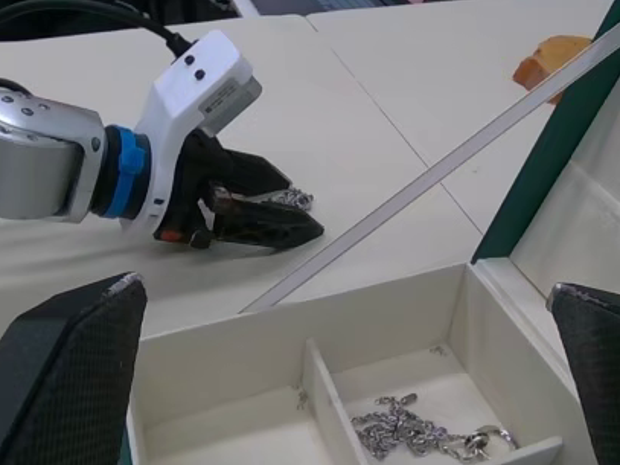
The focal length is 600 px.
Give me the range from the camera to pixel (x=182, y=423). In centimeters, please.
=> 28.5 centimeters.
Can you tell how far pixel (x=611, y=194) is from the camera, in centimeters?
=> 25.9 centimeters.
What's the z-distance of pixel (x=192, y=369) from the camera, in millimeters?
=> 266 millimeters.
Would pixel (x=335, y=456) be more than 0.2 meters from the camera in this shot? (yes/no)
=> Yes.
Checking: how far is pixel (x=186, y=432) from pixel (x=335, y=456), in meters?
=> 0.074 meters.
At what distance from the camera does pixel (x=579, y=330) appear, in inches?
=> 3.7 inches.
